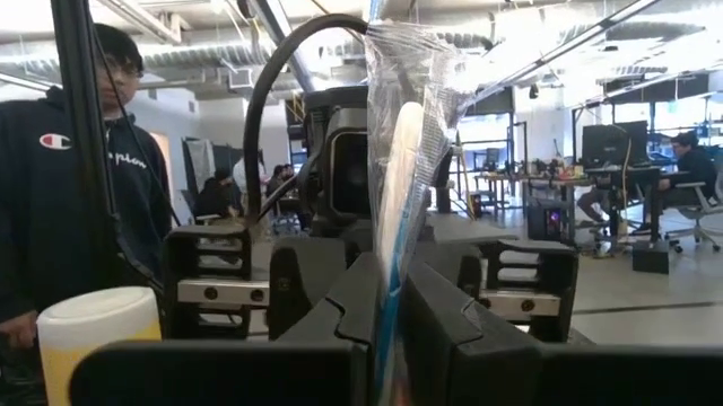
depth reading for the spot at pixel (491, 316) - 0.07 metres
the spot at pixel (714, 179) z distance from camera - 3.62 metres
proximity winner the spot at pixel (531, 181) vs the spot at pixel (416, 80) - the spot at pixel (416, 80)
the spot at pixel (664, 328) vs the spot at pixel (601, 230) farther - the spot at pixel (601, 230)
